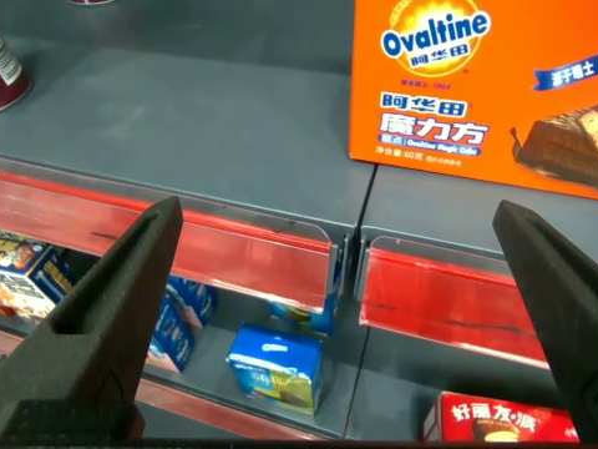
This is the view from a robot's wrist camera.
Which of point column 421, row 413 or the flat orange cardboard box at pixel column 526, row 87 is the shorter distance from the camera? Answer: The nearer to the camera, of point column 421, row 413 and the flat orange cardboard box at pixel column 526, row 87, is the flat orange cardboard box at pixel column 526, row 87.
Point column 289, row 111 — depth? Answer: The camera is separated from point column 289, row 111 by 0.262 meters.
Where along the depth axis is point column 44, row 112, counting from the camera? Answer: From the lens, point column 44, row 112 is about 0.280 meters away.
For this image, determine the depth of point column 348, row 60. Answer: Relative to the camera, point column 348, row 60 sits at a depth of 0.300 meters.
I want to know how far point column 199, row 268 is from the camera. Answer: The estimated depth of point column 199, row 268 from the camera is 0.229 meters.
